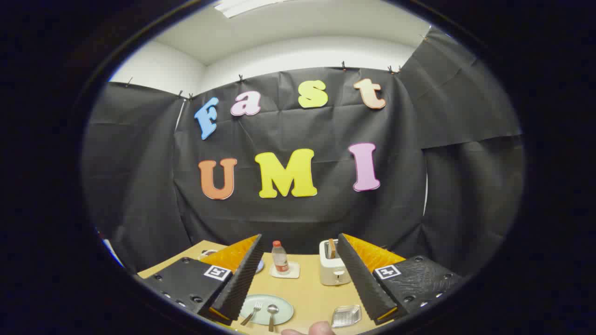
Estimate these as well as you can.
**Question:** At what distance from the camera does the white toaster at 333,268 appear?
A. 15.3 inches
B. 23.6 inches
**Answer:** A. 15.3 inches

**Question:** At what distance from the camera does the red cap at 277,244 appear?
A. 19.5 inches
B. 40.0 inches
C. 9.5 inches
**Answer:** A. 19.5 inches

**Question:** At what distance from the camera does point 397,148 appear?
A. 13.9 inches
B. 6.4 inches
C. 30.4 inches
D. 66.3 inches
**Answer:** C. 30.4 inches

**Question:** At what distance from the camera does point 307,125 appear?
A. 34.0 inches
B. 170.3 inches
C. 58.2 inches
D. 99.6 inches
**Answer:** A. 34.0 inches

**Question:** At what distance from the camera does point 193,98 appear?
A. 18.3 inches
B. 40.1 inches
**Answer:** B. 40.1 inches

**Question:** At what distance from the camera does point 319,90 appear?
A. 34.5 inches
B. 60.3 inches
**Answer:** A. 34.5 inches

